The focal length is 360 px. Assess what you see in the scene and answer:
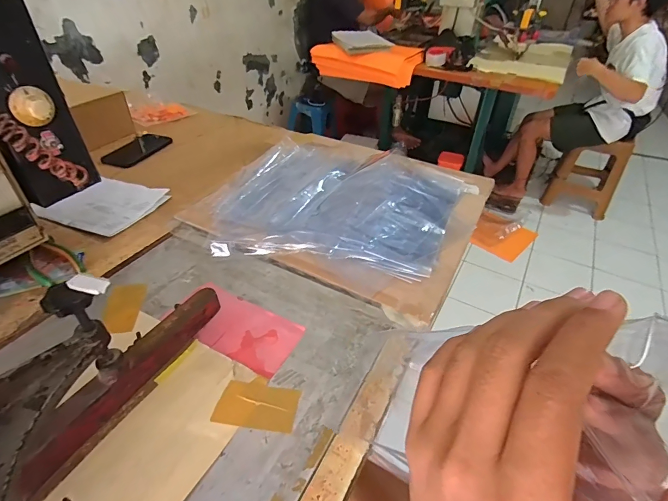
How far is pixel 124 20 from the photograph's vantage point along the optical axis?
1554 millimetres

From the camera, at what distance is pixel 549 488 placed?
122 millimetres

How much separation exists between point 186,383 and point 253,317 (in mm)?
111

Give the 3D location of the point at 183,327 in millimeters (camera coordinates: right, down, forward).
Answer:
(-164, 83, 395)

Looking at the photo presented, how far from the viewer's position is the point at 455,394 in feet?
0.53

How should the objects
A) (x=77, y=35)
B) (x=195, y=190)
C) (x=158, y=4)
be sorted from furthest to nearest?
(x=158, y=4)
(x=77, y=35)
(x=195, y=190)

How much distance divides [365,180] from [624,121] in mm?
2121

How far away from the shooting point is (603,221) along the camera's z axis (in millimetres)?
2324

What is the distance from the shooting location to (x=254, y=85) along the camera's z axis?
2.35 metres

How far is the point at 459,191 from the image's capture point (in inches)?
28.48

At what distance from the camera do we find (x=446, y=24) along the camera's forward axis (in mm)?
2094

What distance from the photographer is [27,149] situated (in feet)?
1.27

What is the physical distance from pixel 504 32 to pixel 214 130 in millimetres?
1887

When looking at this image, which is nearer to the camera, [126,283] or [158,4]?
[126,283]

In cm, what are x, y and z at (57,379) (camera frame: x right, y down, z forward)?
(-21.7, 10.1, 28.5)

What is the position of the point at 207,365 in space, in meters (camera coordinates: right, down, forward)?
(-0.148, 0.134, 0.424)

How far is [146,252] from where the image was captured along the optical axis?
58.7 cm

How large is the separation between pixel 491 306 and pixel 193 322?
1.64 metres

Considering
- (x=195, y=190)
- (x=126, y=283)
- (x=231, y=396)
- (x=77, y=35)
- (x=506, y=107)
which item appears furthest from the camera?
(x=506, y=107)

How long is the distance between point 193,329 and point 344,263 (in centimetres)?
23.8

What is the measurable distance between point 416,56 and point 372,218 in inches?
69.11

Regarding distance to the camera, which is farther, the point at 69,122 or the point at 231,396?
the point at 69,122
